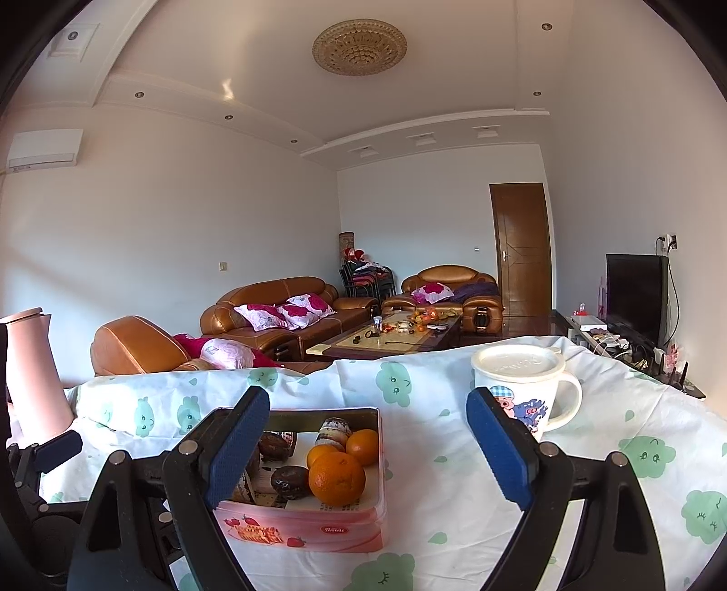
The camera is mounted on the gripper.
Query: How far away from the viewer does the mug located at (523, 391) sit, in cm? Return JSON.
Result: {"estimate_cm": 21}
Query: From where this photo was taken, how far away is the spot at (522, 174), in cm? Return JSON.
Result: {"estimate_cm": 352}
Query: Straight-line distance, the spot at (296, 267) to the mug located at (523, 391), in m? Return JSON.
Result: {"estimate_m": 3.82}
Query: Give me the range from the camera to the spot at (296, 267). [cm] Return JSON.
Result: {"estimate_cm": 379}
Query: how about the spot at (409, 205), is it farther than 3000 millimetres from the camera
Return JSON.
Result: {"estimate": true}
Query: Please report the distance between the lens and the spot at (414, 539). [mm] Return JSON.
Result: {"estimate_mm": 152}
